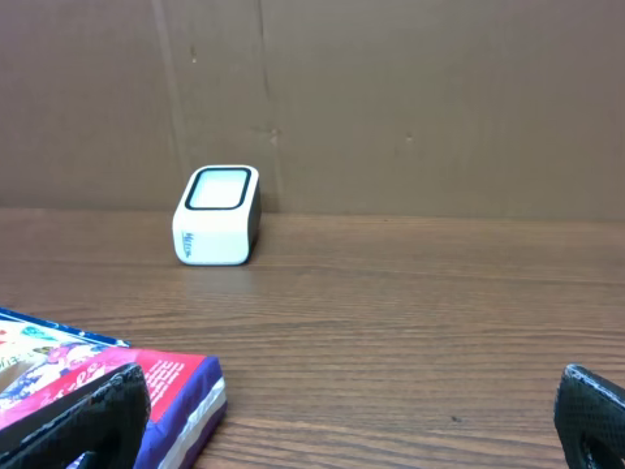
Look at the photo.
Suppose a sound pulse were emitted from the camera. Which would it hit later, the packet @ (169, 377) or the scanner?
the scanner
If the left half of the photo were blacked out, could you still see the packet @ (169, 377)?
no
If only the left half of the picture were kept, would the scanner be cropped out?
no
